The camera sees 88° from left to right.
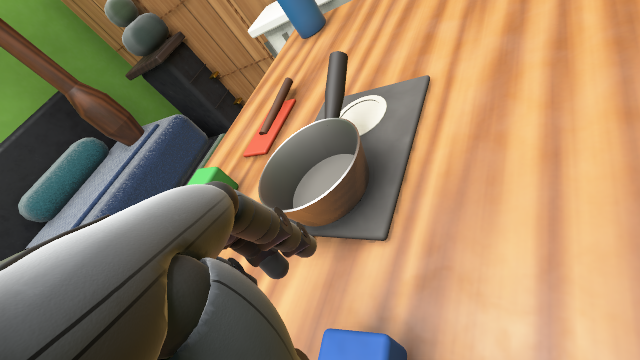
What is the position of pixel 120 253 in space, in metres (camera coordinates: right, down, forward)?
(-0.042, 0.015, 0.069)

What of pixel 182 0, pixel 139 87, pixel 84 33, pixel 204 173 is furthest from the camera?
pixel 139 87

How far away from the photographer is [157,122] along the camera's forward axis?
196.3cm

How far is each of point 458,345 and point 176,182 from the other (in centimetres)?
182.1

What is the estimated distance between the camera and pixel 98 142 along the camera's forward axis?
78.40 inches

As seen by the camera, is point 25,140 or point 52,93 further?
point 52,93

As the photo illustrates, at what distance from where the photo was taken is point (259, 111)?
616mm

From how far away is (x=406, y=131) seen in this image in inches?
13.79

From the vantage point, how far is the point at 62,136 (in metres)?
2.05

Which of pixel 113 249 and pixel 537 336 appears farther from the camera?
pixel 537 336

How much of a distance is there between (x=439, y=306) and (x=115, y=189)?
175.6 cm

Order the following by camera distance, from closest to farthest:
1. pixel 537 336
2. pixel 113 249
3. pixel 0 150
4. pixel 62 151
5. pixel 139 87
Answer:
pixel 113 249
pixel 537 336
pixel 0 150
pixel 62 151
pixel 139 87

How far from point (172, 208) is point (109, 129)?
6.597ft

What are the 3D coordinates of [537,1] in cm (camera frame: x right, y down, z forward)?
(24.8, -20.3, 37.7)

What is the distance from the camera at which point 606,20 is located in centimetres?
30.7

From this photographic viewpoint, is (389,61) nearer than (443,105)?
No

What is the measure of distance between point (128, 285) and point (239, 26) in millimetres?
1718

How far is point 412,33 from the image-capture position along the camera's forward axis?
1.596 ft

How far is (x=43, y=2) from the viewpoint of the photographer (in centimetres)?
212.4

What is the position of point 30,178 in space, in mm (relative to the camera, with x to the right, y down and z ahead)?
(-1678, -9, 1921)

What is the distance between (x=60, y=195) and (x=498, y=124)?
219.9 cm

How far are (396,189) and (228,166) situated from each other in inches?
12.82

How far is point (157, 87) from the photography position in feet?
6.26
